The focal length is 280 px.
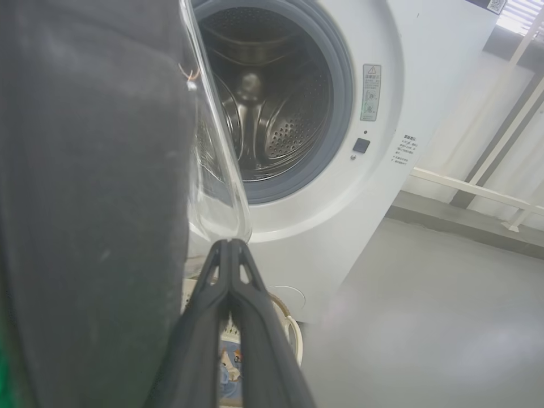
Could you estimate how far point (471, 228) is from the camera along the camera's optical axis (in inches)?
54.04

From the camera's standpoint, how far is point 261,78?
66.8 cm

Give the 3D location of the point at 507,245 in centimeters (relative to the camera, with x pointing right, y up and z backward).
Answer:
(105.4, -18.5, -137.9)

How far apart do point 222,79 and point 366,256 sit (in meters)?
0.742

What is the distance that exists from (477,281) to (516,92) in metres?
0.750

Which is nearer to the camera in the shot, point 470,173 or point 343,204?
point 343,204

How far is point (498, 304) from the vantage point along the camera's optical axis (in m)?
1.019

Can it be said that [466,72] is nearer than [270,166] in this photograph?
Yes

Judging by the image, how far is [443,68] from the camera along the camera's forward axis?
39.2 centimetres

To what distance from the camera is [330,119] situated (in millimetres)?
439

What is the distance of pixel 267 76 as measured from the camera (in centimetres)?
66.3

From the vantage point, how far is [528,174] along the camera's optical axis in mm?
1318

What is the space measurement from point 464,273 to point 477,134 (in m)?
0.596

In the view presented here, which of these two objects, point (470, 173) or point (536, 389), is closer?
point (536, 389)

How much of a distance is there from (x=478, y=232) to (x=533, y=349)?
1.981 feet

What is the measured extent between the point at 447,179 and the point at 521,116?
355mm

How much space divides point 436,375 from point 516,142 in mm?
1066

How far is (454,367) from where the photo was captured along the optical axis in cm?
73.0

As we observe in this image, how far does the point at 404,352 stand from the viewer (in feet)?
2.367

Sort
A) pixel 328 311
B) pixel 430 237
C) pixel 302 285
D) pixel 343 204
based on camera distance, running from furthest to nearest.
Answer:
pixel 430 237 > pixel 328 311 > pixel 302 285 > pixel 343 204

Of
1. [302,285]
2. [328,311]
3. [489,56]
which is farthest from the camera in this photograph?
[489,56]

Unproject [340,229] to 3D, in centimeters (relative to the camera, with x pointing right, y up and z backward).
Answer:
(11.9, -4.7, -52.3)

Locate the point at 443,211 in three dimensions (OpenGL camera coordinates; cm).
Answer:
(80.1, -3.8, -142.7)
